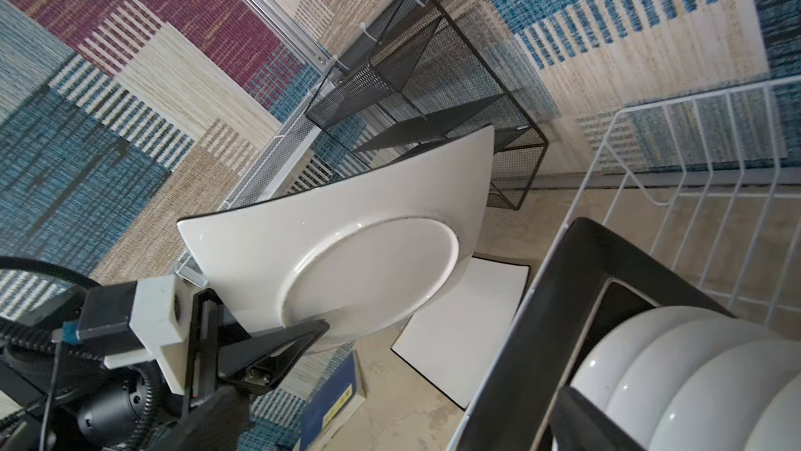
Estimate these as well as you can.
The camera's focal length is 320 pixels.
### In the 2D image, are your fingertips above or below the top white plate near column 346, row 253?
below

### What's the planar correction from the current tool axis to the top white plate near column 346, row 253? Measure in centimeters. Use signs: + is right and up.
(-3, -3)

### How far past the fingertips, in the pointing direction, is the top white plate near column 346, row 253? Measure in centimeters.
13

